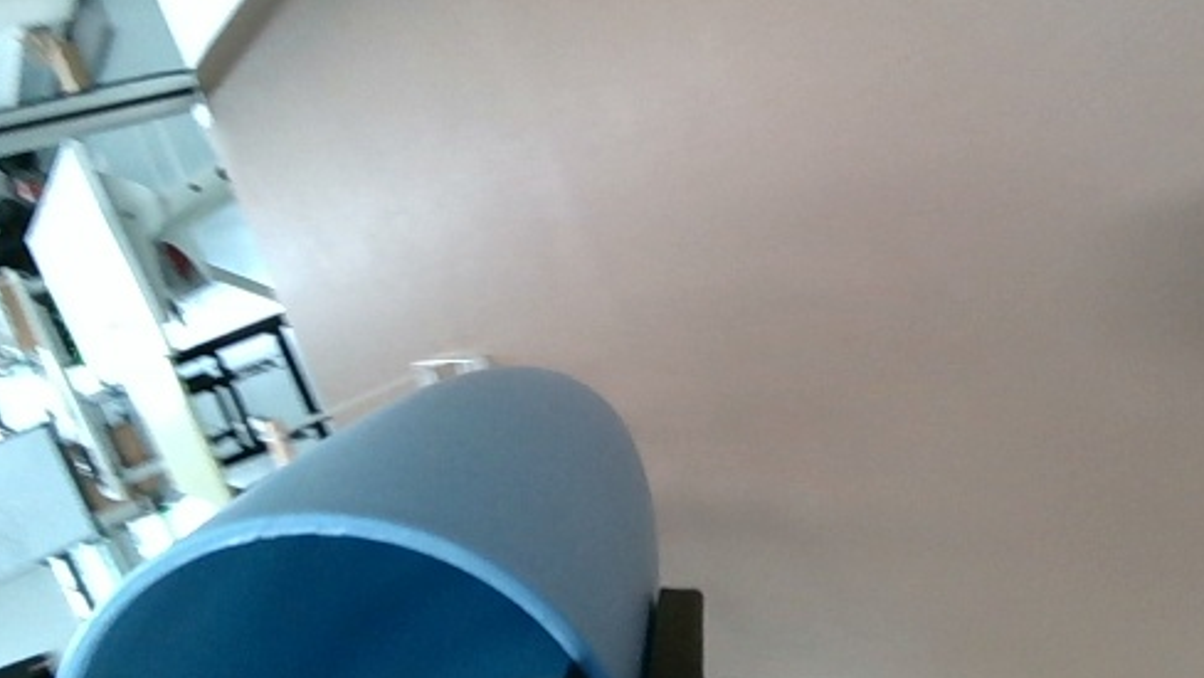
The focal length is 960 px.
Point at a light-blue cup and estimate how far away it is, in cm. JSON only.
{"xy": [455, 553], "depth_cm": 11.7}
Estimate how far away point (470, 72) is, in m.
0.702
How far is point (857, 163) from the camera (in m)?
0.467
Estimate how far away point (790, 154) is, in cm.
49.7
